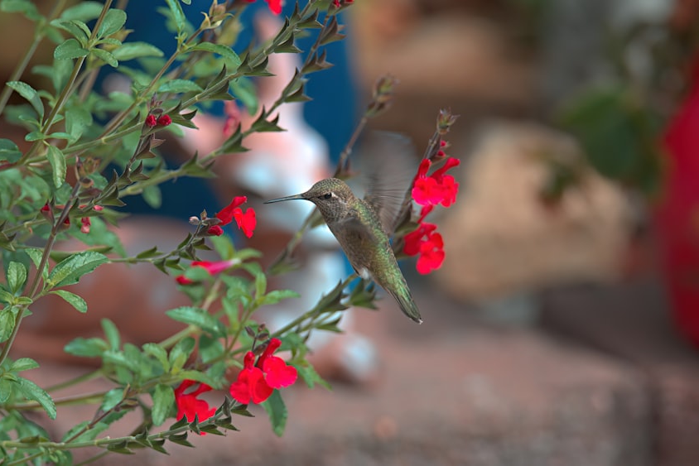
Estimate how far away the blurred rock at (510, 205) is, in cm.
602.2
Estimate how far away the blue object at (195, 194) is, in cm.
349.3
